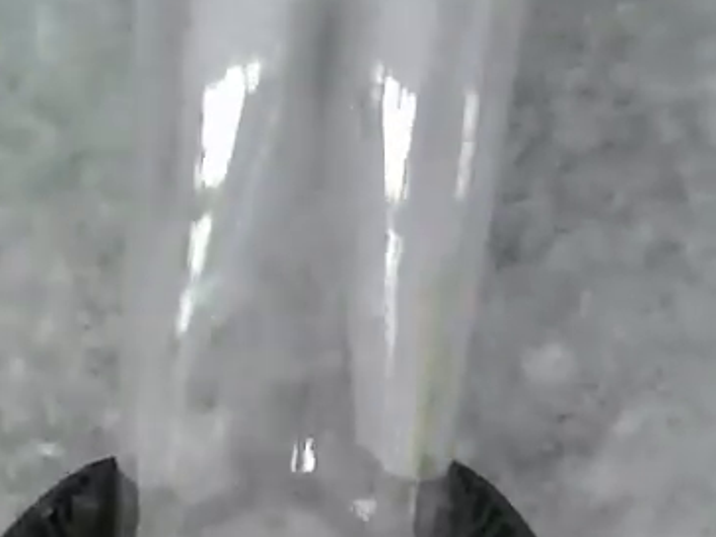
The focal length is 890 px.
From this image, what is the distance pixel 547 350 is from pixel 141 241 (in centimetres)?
7.1

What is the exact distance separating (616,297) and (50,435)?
0.100 m

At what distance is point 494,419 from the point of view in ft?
0.510

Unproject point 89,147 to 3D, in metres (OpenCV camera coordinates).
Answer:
(-0.043, -0.019, 0.143)

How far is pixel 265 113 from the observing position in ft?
0.425

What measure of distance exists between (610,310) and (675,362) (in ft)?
0.049

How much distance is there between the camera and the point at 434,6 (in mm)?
131

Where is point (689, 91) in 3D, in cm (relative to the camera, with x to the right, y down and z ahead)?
(5.2, -2.8, 14.8)

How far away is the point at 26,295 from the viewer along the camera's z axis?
14.6 cm

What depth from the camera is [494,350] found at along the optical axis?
15.3 cm

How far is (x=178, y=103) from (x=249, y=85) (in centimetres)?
1.3

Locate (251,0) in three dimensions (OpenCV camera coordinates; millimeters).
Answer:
(-15, -37, 127)

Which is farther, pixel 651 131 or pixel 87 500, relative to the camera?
pixel 651 131

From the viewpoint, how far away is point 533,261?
151 millimetres

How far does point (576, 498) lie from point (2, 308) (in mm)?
106

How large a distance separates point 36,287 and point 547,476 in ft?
0.310

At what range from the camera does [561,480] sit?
159 millimetres

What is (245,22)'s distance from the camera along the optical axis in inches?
5.05

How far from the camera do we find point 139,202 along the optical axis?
0.144m
